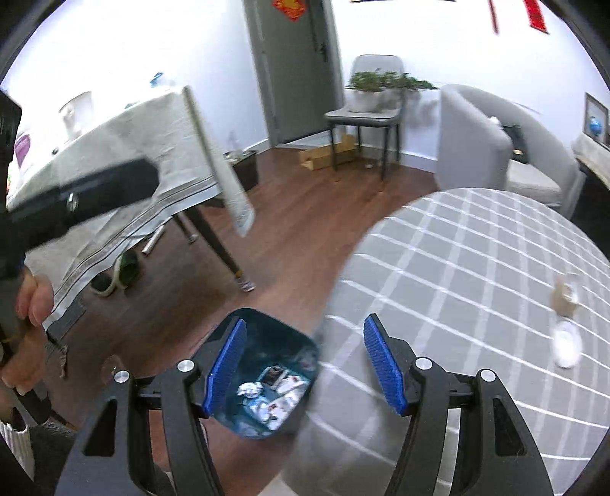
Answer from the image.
1. Please report the distance between the lens and point (332,181).
142 centimetres.
2. If you stretched a string from point (220,436) straight to point (210,84), how long would it be?
217 centimetres.
3. How far apart, point to point, are point (212,227) and point (156,264)?
39 centimetres.
